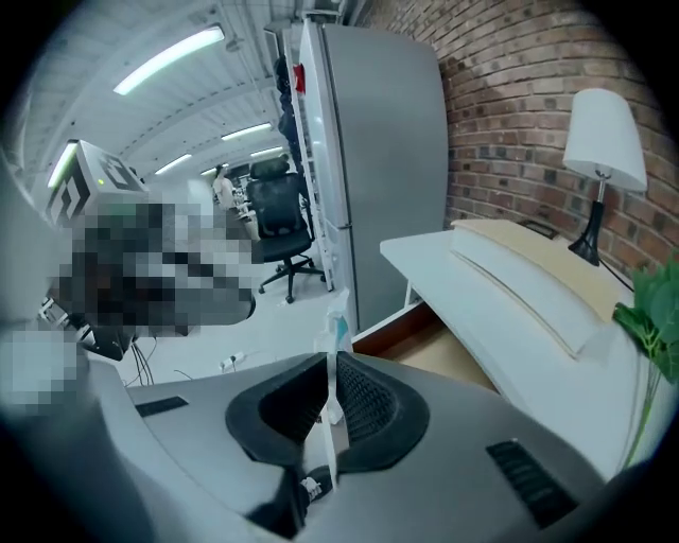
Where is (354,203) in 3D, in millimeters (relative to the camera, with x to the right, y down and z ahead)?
(65, -261, 574)

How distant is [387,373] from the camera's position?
7.4 cm

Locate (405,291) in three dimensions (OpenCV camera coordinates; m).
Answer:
(0.391, 0.108, 0.876)

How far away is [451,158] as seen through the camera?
581mm

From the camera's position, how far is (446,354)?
289 millimetres

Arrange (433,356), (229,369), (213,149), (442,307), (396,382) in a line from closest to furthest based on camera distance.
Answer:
(396,382), (442,307), (433,356), (229,369), (213,149)

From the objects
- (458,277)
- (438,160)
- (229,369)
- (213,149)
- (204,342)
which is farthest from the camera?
(213,149)

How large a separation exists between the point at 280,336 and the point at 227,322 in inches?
41.95

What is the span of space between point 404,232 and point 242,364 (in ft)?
3.975

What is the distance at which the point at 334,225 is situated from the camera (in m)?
0.658

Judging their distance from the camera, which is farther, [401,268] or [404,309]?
[404,309]

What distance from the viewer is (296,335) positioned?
1.034m

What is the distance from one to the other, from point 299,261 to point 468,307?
172.9 cm

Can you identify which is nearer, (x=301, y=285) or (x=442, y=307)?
(x=442, y=307)

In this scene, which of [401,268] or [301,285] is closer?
[401,268]

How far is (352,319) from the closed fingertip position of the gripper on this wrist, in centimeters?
81.2

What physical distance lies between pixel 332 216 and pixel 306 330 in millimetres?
782

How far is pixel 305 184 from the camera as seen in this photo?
0.984 meters

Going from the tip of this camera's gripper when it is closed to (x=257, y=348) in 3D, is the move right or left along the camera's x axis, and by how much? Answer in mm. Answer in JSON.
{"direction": "left", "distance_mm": 539}

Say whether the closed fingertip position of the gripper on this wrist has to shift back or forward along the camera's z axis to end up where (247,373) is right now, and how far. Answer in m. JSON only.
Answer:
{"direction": "back", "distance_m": 0.037}

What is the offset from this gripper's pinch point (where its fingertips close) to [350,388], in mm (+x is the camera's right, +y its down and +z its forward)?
(15, 18, -21)

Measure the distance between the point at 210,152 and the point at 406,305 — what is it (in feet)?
18.618

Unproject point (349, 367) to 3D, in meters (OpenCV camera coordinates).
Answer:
(0.007, 0.057, 0.088)

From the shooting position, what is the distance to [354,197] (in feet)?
1.850

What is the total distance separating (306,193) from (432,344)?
1.083 metres

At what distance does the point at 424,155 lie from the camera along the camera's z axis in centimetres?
52.6

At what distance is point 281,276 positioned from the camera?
61.09 inches
